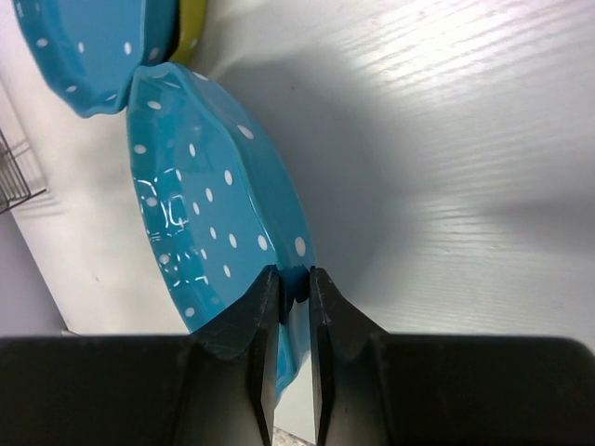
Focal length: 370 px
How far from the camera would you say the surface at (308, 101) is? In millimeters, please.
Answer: Roughly 193 mm from the viewpoint.
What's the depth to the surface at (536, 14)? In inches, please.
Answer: 4.9 in.
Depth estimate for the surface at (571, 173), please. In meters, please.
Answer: Roughly 0.134 m from the viewpoint.
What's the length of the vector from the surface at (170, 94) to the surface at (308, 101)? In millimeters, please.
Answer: I'd say 75 mm.
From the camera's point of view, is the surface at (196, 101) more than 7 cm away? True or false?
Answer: True
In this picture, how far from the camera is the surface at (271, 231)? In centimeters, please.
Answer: Approximately 12.9 cm.
